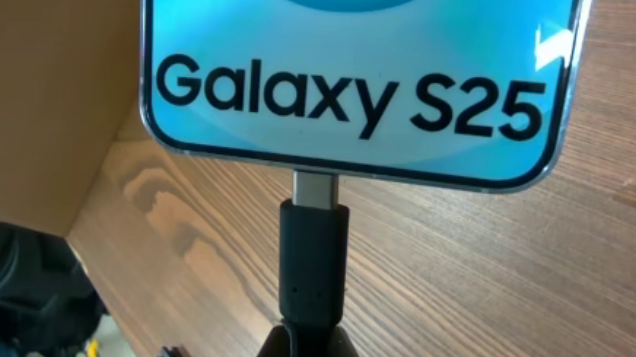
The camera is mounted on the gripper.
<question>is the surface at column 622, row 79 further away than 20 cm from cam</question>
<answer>yep</answer>
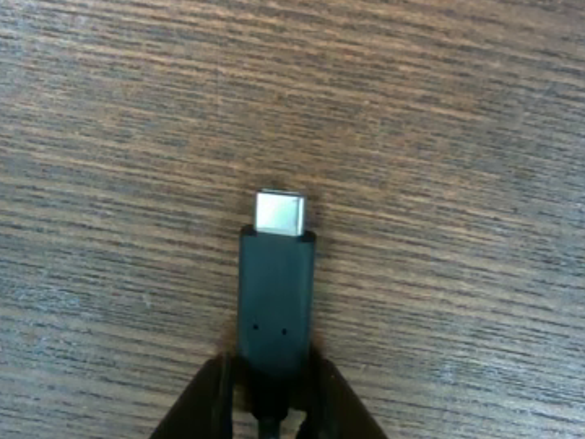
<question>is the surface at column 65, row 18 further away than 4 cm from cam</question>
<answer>yep</answer>
